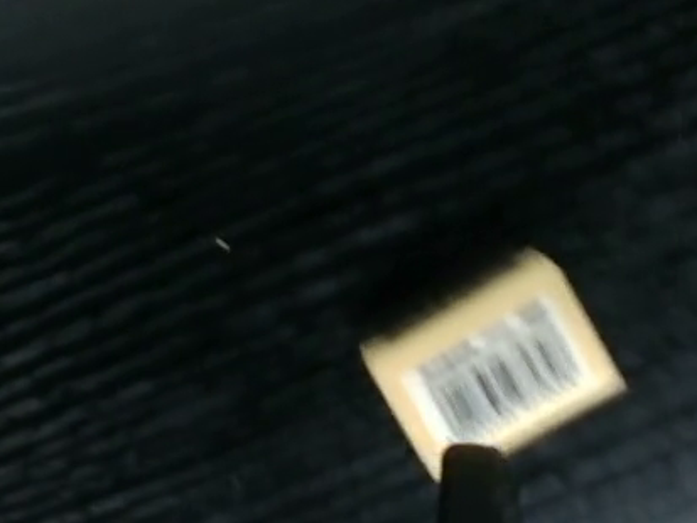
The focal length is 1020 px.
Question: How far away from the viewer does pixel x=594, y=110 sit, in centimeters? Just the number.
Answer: 17.4

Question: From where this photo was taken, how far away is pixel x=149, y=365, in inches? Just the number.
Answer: 6.9

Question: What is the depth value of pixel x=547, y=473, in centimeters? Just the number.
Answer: 17.8

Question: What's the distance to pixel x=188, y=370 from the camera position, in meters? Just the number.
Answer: 0.176

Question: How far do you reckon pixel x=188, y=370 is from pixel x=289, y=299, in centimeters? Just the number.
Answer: 2.1

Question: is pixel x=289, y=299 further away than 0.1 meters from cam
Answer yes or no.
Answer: yes

